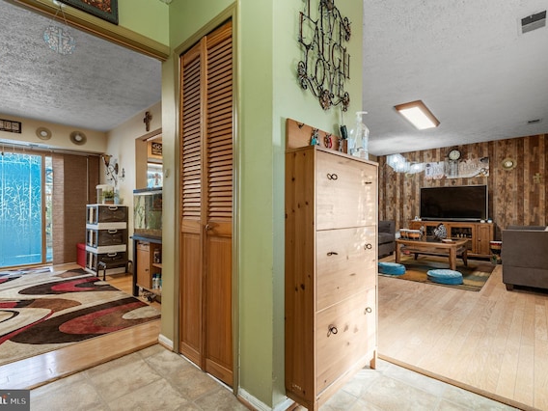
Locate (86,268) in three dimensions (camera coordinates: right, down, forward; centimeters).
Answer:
(-323, 109, 484)

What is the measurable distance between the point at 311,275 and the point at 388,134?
16.7 feet

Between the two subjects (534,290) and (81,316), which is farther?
(534,290)

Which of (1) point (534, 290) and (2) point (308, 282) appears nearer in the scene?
(2) point (308, 282)

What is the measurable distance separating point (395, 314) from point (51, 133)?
5.93 metres

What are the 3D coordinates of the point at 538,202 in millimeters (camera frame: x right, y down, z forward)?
(5376, -67, 5786)

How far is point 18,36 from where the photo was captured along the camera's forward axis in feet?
8.10

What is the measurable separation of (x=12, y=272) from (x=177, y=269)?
15.0 feet

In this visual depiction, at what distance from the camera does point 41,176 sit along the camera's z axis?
5203mm

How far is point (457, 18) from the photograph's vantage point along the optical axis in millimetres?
2250

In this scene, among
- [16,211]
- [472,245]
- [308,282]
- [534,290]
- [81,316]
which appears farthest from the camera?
[472,245]

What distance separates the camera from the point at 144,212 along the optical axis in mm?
3513

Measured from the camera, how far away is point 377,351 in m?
2.02

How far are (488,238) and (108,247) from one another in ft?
23.8

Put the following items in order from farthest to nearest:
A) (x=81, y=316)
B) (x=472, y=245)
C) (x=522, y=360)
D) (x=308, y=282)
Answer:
1. (x=472, y=245)
2. (x=81, y=316)
3. (x=522, y=360)
4. (x=308, y=282)

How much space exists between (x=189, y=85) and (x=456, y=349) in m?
2.76

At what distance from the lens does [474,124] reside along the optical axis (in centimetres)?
502

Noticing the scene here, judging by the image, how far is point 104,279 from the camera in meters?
4.21

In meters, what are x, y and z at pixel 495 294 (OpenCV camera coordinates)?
(2.71, 1.10, 3.49)

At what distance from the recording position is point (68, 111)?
4.33 m

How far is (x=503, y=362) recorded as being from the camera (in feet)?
6.42

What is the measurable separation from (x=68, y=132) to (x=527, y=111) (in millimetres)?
7593

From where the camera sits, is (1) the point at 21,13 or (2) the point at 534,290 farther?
(2) the point at 534,290
